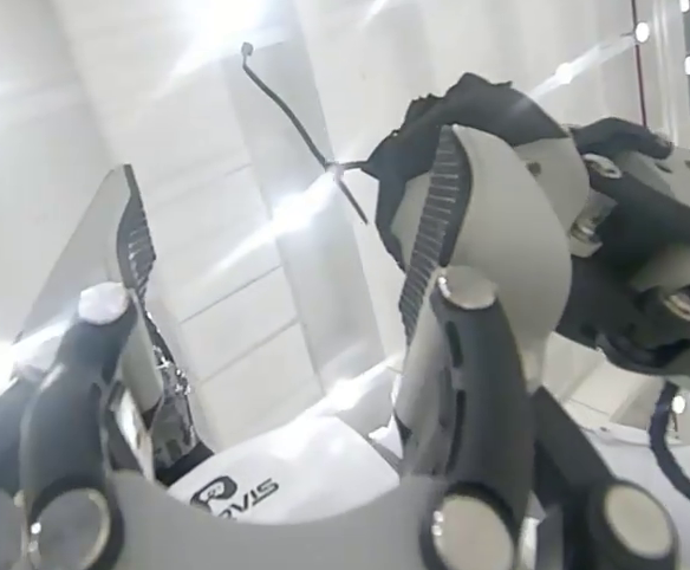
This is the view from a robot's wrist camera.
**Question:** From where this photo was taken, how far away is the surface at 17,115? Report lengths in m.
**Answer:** 4.19 metres

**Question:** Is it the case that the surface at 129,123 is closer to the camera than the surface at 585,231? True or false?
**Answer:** false

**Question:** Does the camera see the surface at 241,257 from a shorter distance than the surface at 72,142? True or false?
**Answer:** false

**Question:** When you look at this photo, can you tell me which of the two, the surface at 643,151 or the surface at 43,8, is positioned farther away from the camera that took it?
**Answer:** the surface at 43,8

